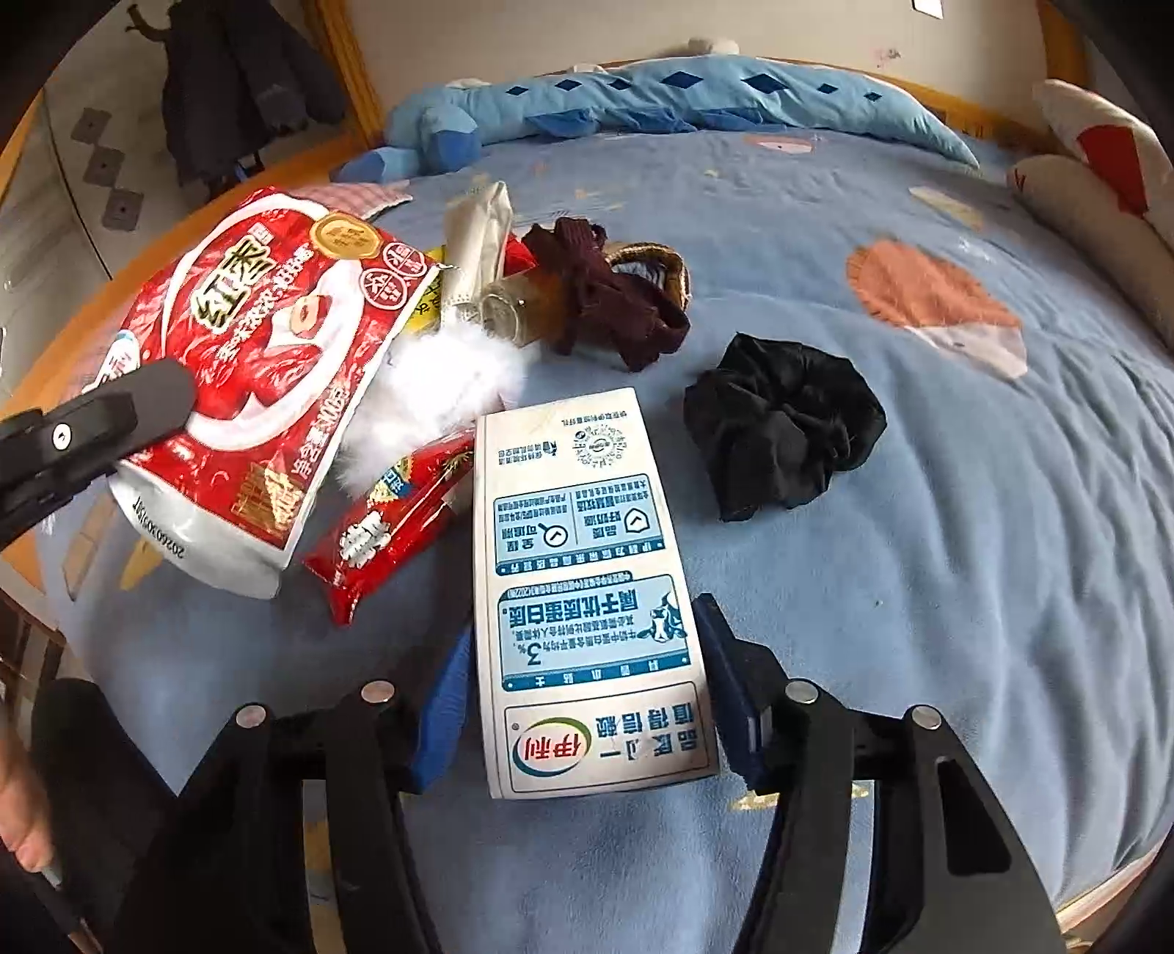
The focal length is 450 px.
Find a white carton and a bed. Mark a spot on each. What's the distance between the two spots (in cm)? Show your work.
White carton: at (588, 588), depth ≈ 10.5 cm
Bed: at (918, 514), depth ≈ 12.9 cm
Gap in the image plane ≈ 11.9 cm
Depth gap = 12.9 − 10.5 = 2.4 cm
Straight-line distance = √(gap in the image plane² + depth gap²) = √(11.9² + 2.4²) = 12.1 cm
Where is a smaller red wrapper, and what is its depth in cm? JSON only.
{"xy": [389, 522], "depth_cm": 14.9}
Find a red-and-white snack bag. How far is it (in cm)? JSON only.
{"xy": [250, 368], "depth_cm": 8.9}
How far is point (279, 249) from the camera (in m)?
0.094
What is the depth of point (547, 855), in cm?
9.7
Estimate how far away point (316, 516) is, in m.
0.188
